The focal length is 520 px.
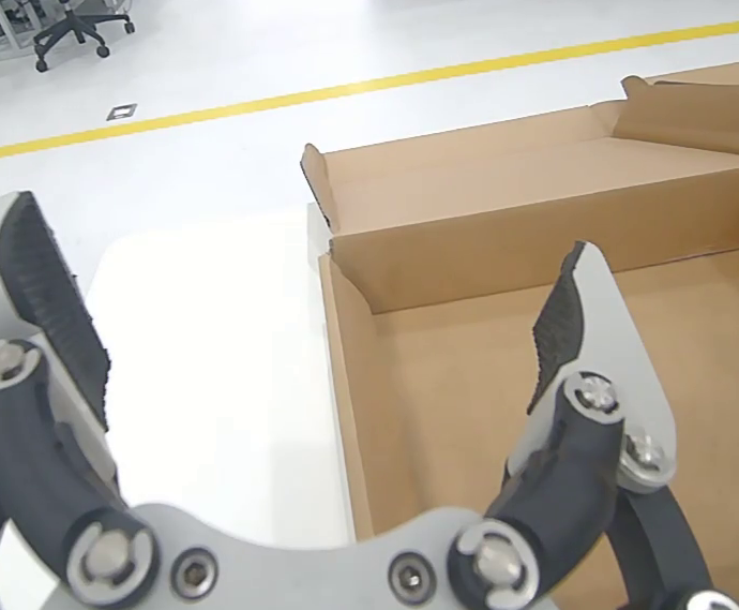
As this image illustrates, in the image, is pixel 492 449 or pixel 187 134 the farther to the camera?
pixel 187 134

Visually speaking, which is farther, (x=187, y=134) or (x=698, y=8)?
(x=698, y=8)

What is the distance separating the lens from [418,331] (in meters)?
0.370

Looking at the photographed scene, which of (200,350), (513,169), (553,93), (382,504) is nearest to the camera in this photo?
(382,504)

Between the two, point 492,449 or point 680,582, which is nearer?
point 680,582

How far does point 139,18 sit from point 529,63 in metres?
2.421

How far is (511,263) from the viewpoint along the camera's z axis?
37.5cm

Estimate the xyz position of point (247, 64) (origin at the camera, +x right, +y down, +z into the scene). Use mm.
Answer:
(-575, -1149, 2278)

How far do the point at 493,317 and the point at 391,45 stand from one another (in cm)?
222.4

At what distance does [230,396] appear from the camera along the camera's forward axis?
1.170ft

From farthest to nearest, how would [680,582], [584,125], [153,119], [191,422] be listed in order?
[153,119]
[584,125]
[191,422]
[680,582]

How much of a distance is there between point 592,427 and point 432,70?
7.319ft

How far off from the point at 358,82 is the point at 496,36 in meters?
0.679

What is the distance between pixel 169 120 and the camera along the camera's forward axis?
2032 millimetres

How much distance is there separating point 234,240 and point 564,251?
0.272m

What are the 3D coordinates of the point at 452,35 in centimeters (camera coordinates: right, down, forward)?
(39.5, -122.8, 224.7)

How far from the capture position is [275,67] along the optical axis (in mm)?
2234

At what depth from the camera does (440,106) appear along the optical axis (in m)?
1.879

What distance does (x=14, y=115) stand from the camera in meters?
2.226

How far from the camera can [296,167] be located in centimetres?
174.1

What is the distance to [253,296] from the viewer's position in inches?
16.24

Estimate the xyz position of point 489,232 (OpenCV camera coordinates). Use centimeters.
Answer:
(8.2, -5.0, 36.0)

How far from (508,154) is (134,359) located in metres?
0.380
